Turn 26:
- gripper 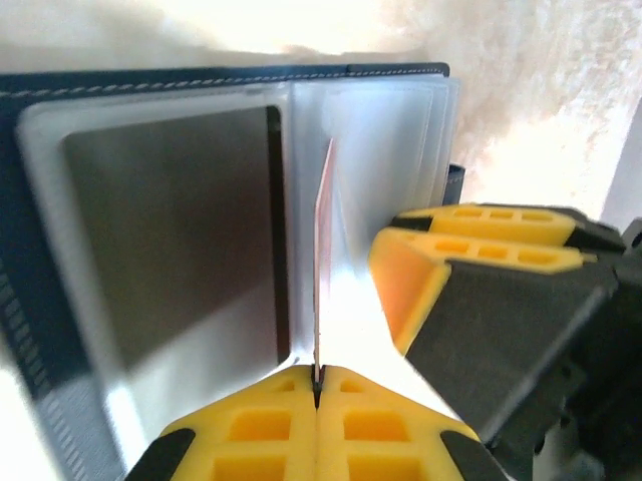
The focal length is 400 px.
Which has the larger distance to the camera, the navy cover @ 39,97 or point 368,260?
Looks like point 368,260.
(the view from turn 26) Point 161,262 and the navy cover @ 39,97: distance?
Straight line: 4.0 centimetres.
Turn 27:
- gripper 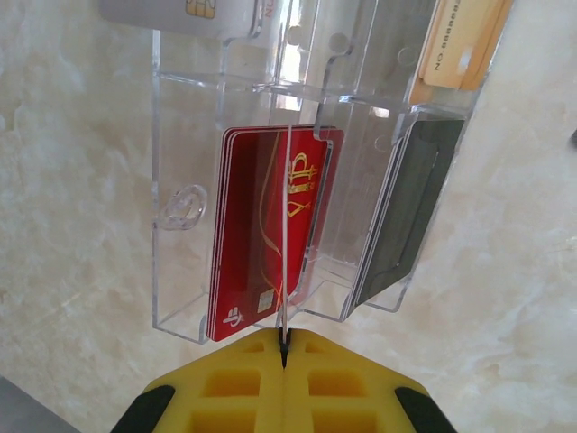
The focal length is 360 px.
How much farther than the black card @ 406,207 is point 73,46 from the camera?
Point 73,46 is 7.6 centimetres farther back.
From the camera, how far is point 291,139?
I'd estimate 12.1 centimetres.
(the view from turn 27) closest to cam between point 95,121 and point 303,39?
Point 303,39 is nearer.
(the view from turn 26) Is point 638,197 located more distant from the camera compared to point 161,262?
Yes.
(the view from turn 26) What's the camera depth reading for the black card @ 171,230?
Somewhere near 9.2 centimetres.
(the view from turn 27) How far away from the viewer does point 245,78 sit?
I'd estimate 19.6 centimetres.
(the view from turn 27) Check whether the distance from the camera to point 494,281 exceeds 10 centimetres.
Yes.
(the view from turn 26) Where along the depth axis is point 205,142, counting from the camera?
Approximately 9.2 centimetres.
